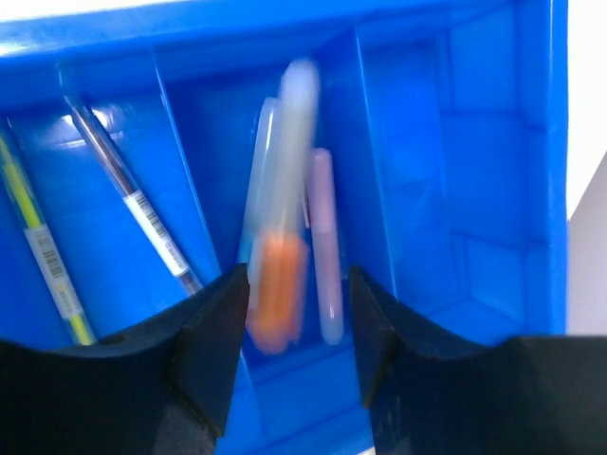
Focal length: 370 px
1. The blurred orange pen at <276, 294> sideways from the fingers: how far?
left 1.1 cm
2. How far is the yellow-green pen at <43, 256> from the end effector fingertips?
12.9 cm
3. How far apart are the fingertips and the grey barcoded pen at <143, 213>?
9.3 cm
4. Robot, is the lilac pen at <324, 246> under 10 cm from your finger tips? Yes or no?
yes
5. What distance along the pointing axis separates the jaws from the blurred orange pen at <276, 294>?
0.9 cm
